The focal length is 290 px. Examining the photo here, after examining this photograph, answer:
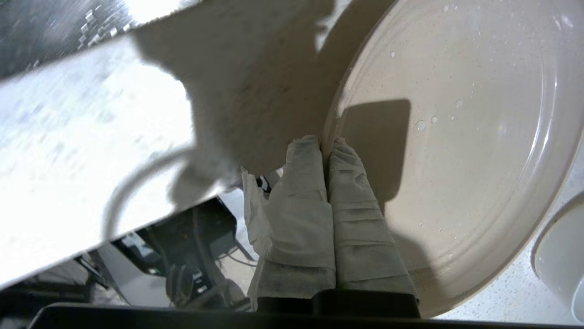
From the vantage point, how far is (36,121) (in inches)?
5.87

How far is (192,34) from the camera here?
0.493ft

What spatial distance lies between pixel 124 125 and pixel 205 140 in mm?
43

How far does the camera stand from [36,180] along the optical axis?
158 mm

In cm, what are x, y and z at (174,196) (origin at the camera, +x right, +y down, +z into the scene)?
(-7.2, 1.9, 17.9)

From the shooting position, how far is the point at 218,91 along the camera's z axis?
16.2 cm

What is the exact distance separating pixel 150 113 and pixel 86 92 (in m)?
0.031

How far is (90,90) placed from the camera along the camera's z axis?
0.492ft

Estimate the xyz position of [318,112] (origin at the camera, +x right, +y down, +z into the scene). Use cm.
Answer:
(1.5, -3.1, 17.2)

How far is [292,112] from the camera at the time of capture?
0.173 metres

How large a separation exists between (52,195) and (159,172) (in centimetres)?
5.8

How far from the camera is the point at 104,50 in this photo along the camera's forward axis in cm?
14.6

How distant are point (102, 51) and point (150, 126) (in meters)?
0.042

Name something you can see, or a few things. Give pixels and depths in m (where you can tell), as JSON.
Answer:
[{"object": "speckled counter", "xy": [502, 297], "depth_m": 0.288}, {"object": "cream-white plate", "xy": [456, 136]}]

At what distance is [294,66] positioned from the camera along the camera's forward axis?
165 millimetres
